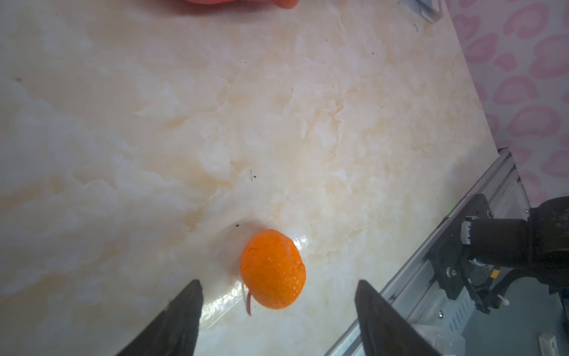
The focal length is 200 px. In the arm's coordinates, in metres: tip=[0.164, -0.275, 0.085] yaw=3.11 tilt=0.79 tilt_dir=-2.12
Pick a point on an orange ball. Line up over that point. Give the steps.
Orange ball: pixel (273, 271)
Going straight down, the gripper lands at: (244, 270)
Offset right in the image ≈ 0.017 m
Offset up in the image ≈ 0.001 m
Image right, in the arm's axes = (cos(yaw), sin(yaw)) = (cos(3.11), sin(3.11)) = (-1.000, 0.032)
Image up, in the arm's axes = (-sin(yaw), cos(yaw)) = (-0.032, -1.000)
Move = offset right × image right + offset up × image up = 0.017 × (-1.000, 0.032) + 0.001 × (-0.032, -1.000) = (-0.017, 0.000) m
Target = tip + move = (0.164, -0.275) + (-0.017, 0.000) = (0.147, -0.275) m
Distance to move = √((-0.017)² + 0.000²) = 0.017 m
Lined up already (within 0.02 m)? 0.017 < 0.02, so yes
